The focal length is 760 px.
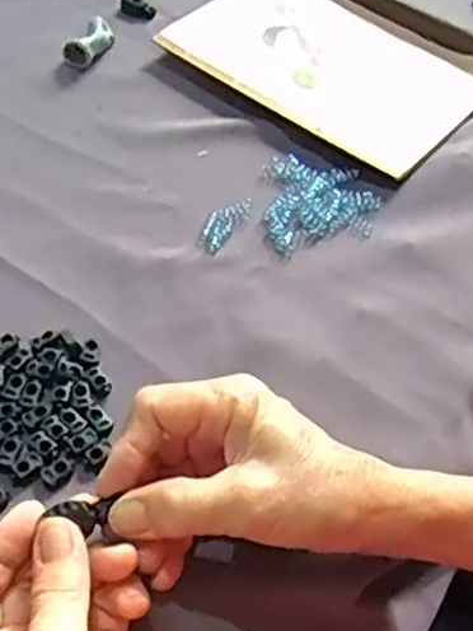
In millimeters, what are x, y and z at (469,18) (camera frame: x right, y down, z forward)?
(172, -219, 561)

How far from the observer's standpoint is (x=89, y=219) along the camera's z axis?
460 mm

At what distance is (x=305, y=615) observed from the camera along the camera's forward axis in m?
0.33

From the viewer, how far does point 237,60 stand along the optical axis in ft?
1.77

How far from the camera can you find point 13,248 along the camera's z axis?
0.44 metres

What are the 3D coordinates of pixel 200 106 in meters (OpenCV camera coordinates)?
(-0.025, -0.145, 0.531)

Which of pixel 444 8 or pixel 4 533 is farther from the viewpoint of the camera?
pixel 444 8

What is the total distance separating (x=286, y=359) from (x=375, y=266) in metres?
0.09

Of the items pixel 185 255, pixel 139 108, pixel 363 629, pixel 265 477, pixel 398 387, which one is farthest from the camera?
pixel 139 108

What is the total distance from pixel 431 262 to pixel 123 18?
12.43 inches

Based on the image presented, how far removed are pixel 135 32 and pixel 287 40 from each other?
0.12 metres

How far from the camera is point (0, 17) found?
58.3 centimetres

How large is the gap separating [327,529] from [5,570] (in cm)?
12.3

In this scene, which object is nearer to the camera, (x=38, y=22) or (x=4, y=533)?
(x=4, y=533)

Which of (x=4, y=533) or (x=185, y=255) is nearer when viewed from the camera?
(x=4, y=533)

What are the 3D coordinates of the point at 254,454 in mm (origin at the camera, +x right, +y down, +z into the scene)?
(7, 54, 294)

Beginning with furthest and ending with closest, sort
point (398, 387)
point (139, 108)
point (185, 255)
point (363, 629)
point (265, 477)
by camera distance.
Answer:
point (139, 108) → point (185, 255) → point (398, 387) → point (363, 629) → point (265, 477)

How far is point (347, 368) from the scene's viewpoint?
0.39 m

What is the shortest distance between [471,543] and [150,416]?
14.2 cm

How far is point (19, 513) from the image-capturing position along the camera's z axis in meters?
0.30

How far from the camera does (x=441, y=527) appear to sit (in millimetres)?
305

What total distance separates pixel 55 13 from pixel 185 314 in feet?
0.99

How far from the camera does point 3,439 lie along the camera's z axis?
14.37 inches
